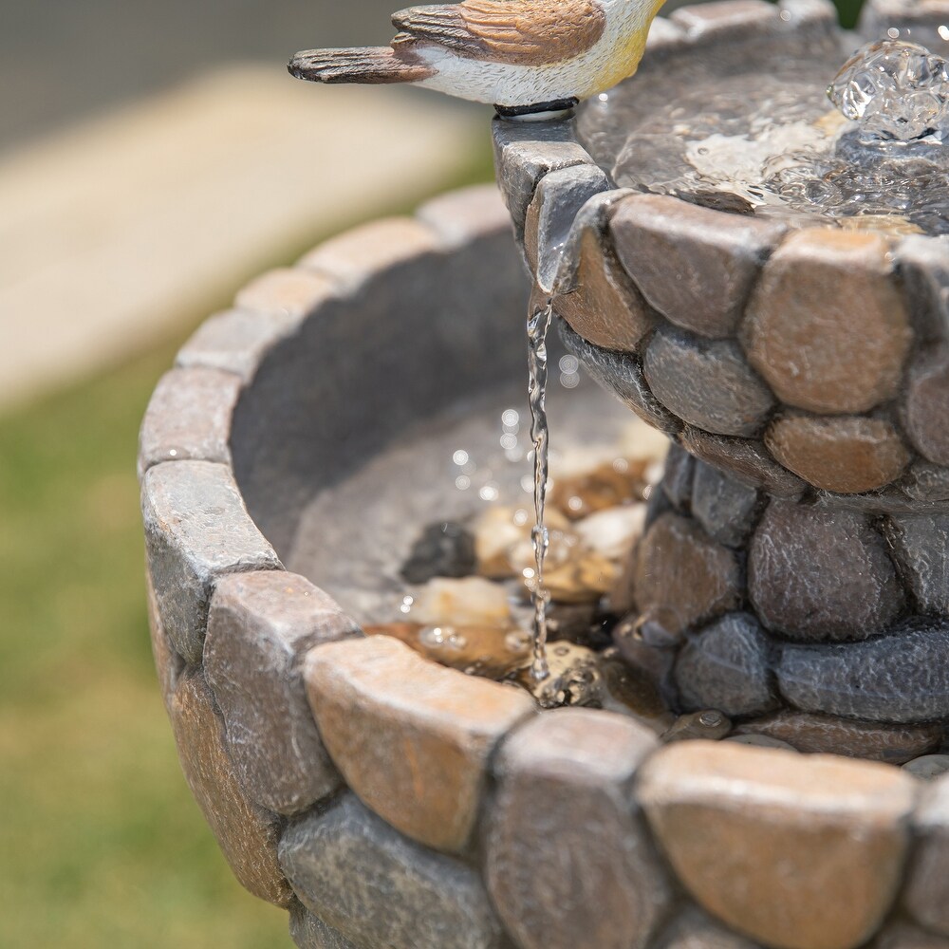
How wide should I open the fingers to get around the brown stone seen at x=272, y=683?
4.3 cm
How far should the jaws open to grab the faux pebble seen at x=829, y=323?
4.8 cm
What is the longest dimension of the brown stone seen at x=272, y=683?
6.7 cm
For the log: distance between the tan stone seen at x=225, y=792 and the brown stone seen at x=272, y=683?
6.1 cm
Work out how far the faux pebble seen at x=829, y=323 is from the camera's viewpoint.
55.1 cm
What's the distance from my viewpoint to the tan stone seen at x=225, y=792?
62.9 cm
